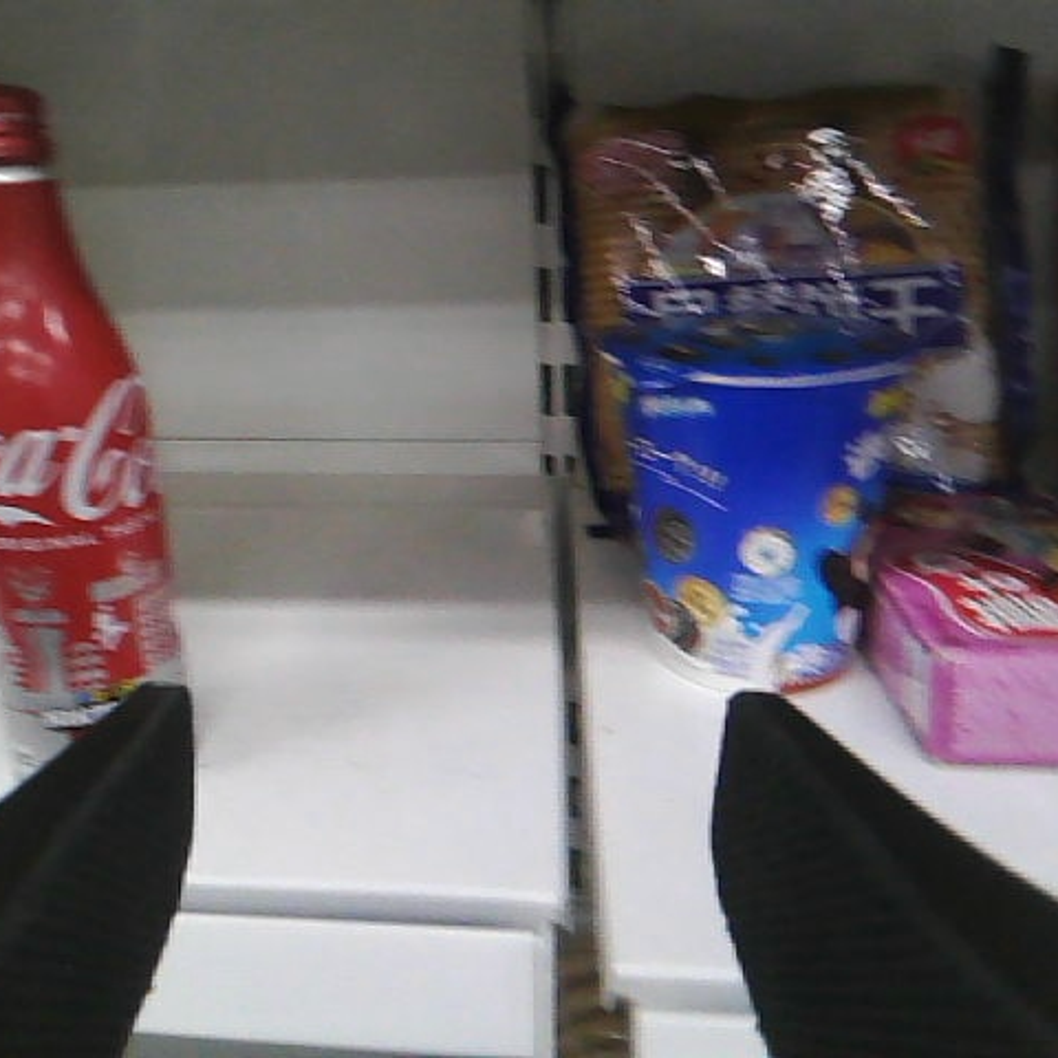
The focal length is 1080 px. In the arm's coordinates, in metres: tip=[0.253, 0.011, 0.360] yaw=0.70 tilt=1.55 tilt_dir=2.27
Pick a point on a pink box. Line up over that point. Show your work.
Pink box: pixel (1026, 651)
Where the gripper would land: below the picture
Error right in the picture ≈ 0.153 m
Error up in the picture ≈ 0.159 m
Picture right, in the arm's axes = (cos(yaw), sin(yaw)) = (cos(0.70), sin(0.70)) = (0.765, 0.644)
Picture up, in the arm's axes = (-sin(yaw), cos(yaw)) = (-0.644, 0.765)
Move = error right × picture right + error up × picture up = 0.153 × (0.765, 0.644) + 0.159 × (-0.644, 0.765) = (0.015, 0.220) m
Target = tip + move = (0.253, 0.011) + (0.015, 0.220) = (0.268, 0.231) m
Length of the move = √(0.015² + 0.220²) = 0.221 m
Lined up before the move (within 0.02 m)? 0.221 ≥ 0.02, so no
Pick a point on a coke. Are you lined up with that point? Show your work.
Coke: pixel (42, 419)
Where the gripper would land: below the picture
Error right in the picture ≈ -0.101 m
Error up in the picture ≈ 0.156 m
Picture right, in the arm's axes = (cos(yaw), sin(yaw)) = (cos(0.70), sin(0.70)) = (0.765, 0.644)
Picture up, in the arm's axes = (-sin(yaw), cos(yaw)) = (-0.644, 0.765)
Move = error right × picture right + error up × picture up = -0.101 × (0.765, 0.644) + 0.156 × (-0.644, 0.765) = (-0.178, 0.054) m
Target = tip + move = (0.253, 0.011) + (-0.178, 0.054) = (0.075, 0.065) m
Length of the move = √((-0.178)² + 0.054²) = 0.186 m
Lined up (within 0.02 m)? 0.186 ≥ 0.02, so no
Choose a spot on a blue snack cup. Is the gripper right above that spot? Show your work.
Blue snack cup: pixel (759, 483)
Where the gripper would land: below the picture
Error right in the picture ≈ 0.090 m
Error up in the picture ≈ 0.201 m
Picture right, in the arm's axes = (cos(yaw), sin(yaw)) = (cos(0.70), sin(0.70)) = (0.765, 0.644)
Picture up, in the arm's axes = (-sin(yaw), cos(yaw)) = (-0.644, 0.765)
Move = error right × picture right + error up × picture up = 0.090 × (0.765, 0.644) + 0.201 × (-0.644, 0.765) = (-0.061, 0.212) m
Target = tip + move = (0.253, 0.011) + (-0.061, 0.212) = (0.192, 0.223) m
Length of the move = √((-0.061)² + 0.212²) = 0.221 m
Lined up (within 0.02 m)? 0.221 ≥ 0.02, so no
